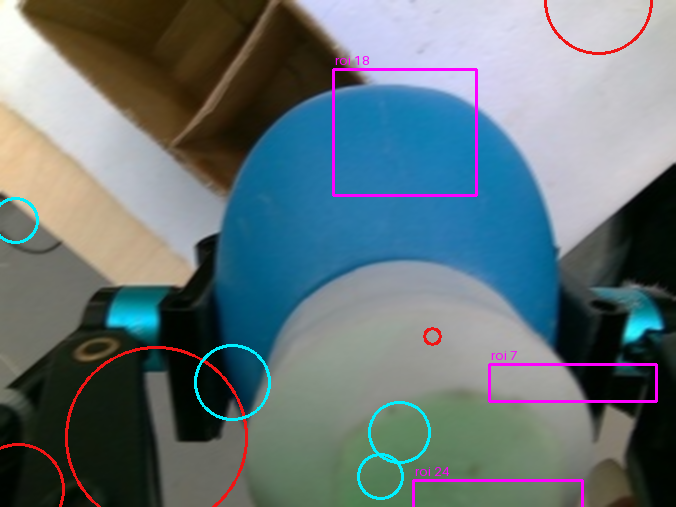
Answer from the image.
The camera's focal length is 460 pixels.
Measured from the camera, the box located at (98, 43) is 11.3 inches away.
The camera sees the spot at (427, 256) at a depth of 3.0 inches.
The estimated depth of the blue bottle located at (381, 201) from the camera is 3.1 inches.
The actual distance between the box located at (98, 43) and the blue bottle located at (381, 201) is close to 11.5 inches.
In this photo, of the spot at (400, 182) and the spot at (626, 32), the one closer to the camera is the spot at (400, 182).
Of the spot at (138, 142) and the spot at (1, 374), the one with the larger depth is the spot at (1, 374).
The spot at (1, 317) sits 46.6 inches from the camera.
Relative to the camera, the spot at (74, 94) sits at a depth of 15.5 inches.
